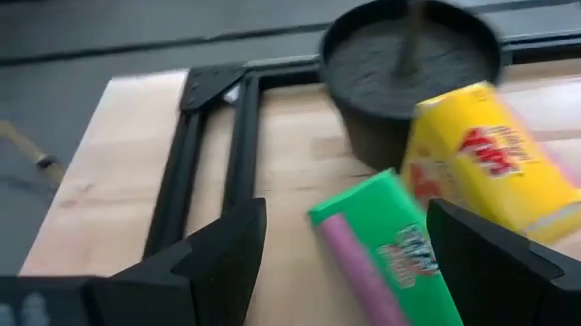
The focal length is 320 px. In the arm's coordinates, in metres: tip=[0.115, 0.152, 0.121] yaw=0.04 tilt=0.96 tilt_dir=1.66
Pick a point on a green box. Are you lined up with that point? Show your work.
Green box: pixel (388, 255)
Where the gripper would land if lowered vertically: (351, 235)
Gap right in the picture ≈ 0.013 m
Gap up in the picture ≈ -0.009 m
Picture right, in the arm's axes = (cos(yaw), sin(yaw)) = (cos(0.04), sin(0.04)) = (0.999, 0.040)
Picture up, in the arm's axes = (-sin(yaw), cos(yaw)) = (-0.040, 0.999)
Move = gap right × picture right + gap up × picture up = 0.013 × (0.999, 0.040) + (-0.009) × (-0.040, 0.999) = (0.013, -0.008) m
New position = tip + move = (0.115, 0.152) + (0.013, -0.008) = (0.128, 0.144) m
Length of the move = √(0.013² + (-0.008)²) = 0.015 m
Lined up (within 0.02 m)? 0.015 < 0.02, so yes
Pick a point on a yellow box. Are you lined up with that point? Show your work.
Yellow box: pixel (495, 161)
Where the gripper would land if lowered vertically: (351, 235)
Gap right in the picture ≈ 0.060 m
Gap up in the picture ≈ 0.028 m
Picture right, in the arm's axes = (cos(yaw), sin(yaw)) = (cos(0.04), sin(0.04)) = (0.999, 0.040)
Picture up, in the arm's axes = (-sin(yaw), cos(yaw)) = (-0.040, 0.999)
Move = gap right × picture right + gap up × picture up = 0.060 × (0.999, 0.040) + 0.028 × (-0.040, 0.999) = (0.059, 0.030) m
New position = tip + move = (0.115, 0.152) + (0.059, 0.030) = (0.174, 0.182) m
Length of the move = √(0.059² + 0.030²) = 0.066 m
Lined up (within 0.02 m)? 0.066 ≥ 0.02, so no
